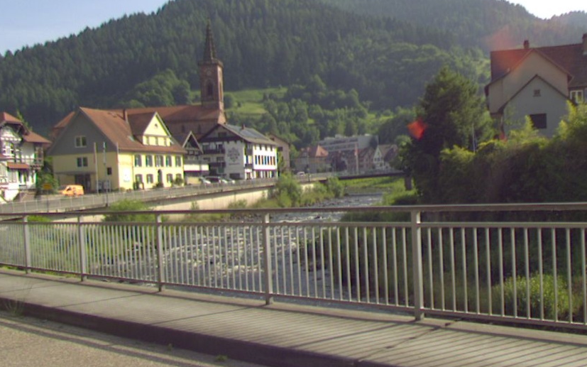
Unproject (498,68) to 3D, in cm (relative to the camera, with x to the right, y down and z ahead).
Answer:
(2128, -1152, 7310)

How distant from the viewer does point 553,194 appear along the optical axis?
1741 inches

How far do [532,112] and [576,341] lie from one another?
35.5 metres

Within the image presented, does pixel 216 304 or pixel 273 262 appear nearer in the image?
pixel 273 262

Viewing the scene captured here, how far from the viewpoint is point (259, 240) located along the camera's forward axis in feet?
28.9

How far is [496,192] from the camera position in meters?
42.1

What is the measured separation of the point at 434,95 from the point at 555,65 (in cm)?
2380

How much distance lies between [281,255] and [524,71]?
5907 centimetres

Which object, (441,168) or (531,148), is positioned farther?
(441,168)

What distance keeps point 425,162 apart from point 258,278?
4723 cm

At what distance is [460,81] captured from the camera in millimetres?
53694

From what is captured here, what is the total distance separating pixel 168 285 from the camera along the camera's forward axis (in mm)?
10517

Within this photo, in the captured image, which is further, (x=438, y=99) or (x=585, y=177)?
(x=438, y=99)

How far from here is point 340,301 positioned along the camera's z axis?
808cm

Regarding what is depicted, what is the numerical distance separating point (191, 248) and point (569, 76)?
6718cm

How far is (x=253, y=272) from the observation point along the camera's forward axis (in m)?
8.93

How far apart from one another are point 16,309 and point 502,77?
67.9 m

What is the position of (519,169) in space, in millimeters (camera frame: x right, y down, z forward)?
(13429, -814, 41740)

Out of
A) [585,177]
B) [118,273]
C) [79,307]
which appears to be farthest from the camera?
[585,177]

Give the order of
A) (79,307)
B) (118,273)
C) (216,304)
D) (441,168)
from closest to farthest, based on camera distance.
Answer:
(216,304)
(79,307)
(118,273)
(441,168)

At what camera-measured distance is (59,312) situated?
972cm

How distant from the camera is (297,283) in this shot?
8.50m

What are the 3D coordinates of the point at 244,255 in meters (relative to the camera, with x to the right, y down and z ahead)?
(-0.63, 0.91, 9.18)
